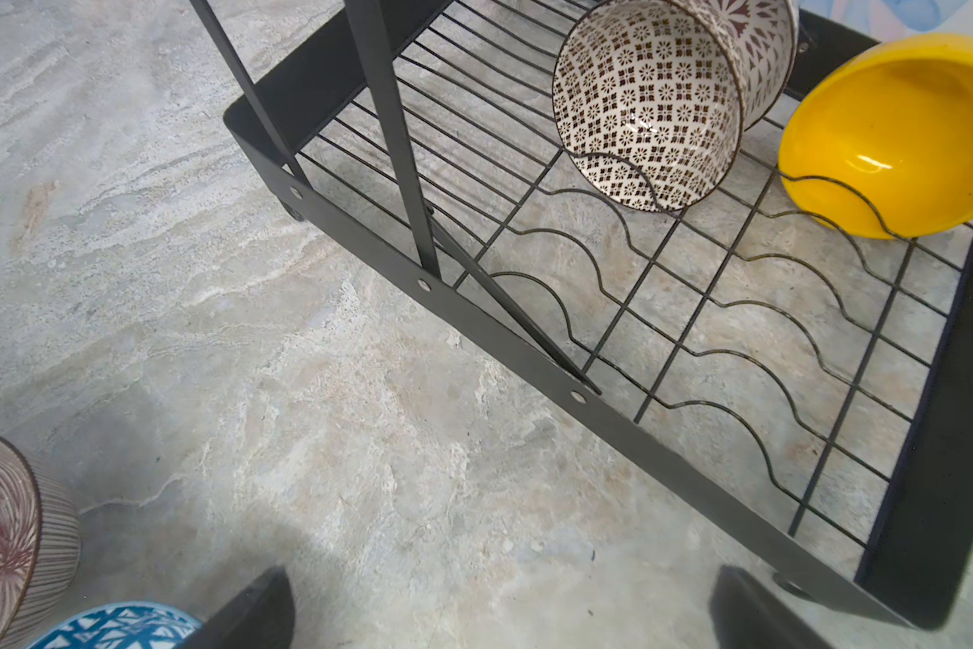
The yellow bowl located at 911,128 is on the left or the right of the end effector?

Right, no doubt.

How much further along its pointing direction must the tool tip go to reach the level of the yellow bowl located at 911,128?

Around 220 mm to go.

